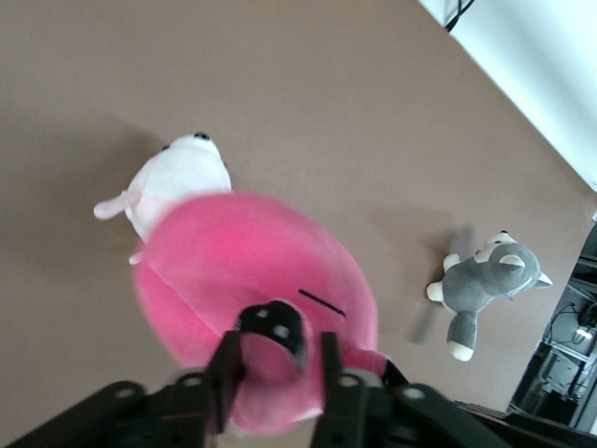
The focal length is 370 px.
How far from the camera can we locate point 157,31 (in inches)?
18.21

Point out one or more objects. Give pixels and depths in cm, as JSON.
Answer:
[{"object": "pink toy", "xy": [252, 261], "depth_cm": 17.9}]

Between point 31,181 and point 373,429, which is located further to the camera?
point 31,181

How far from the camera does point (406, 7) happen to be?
621 mm

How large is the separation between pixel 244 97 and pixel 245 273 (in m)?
0.41

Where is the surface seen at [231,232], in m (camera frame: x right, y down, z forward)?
(-0.033, 0.004, 0.183)

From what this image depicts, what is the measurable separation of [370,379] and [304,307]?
51 mm

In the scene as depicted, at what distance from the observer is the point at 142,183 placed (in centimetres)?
35.7

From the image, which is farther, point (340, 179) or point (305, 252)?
point (340, 179)

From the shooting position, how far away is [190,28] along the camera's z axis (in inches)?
18.84

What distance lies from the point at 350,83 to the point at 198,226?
493 mm

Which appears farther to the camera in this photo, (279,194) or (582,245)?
(582,245)

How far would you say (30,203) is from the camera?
1.438 ft

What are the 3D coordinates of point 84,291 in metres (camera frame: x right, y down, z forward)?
(-0.278, 0.087, 0.484)

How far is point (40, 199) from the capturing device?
0.44 metres

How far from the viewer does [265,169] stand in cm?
56.3

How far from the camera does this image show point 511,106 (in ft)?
2.60

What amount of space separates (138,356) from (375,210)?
452 millimetres
